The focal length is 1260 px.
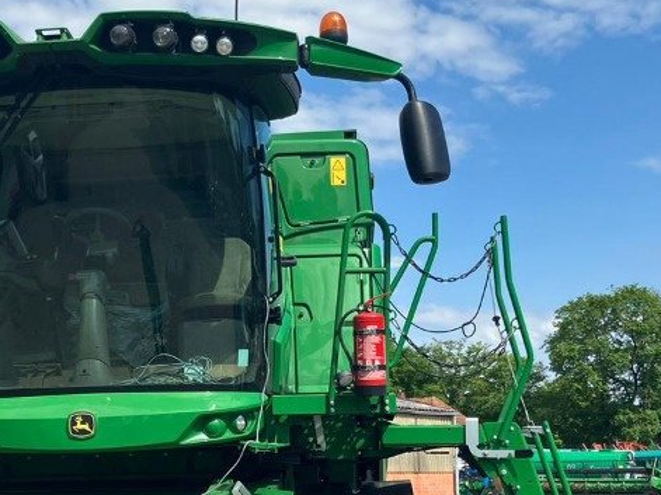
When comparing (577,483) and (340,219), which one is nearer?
(340,219)

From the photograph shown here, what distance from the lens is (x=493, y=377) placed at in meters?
7.42

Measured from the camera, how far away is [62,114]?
5.68 meters

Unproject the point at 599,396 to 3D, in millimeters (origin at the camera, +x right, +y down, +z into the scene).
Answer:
(15726, 8799, 76085)

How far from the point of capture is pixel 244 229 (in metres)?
5.79

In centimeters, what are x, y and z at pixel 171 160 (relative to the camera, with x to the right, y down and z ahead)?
(-72, -40, 575)

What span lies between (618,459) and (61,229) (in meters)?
46.4

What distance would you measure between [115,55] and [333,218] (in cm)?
202

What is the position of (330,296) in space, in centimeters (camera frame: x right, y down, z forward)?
(0, 26, 661)

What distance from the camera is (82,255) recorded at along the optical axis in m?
5.73

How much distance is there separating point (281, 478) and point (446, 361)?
309 centimetres

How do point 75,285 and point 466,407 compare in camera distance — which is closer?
point 75,285

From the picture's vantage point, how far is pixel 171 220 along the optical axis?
5.75 meters

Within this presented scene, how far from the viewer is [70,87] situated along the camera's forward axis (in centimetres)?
563

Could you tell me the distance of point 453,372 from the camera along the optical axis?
7496mm

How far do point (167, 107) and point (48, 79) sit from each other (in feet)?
1.79

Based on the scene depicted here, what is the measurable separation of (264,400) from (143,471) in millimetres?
635

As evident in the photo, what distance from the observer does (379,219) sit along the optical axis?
5.95 m

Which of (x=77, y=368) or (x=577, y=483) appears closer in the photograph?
(x=77, y=368)

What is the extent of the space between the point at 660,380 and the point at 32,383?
7299 centimetres

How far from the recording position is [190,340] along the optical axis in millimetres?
5615

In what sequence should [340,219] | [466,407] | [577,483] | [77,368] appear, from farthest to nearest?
[466,407] → [577,483] → [340,219] → [77,368]

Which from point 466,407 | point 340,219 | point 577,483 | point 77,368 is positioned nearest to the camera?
point 77,368
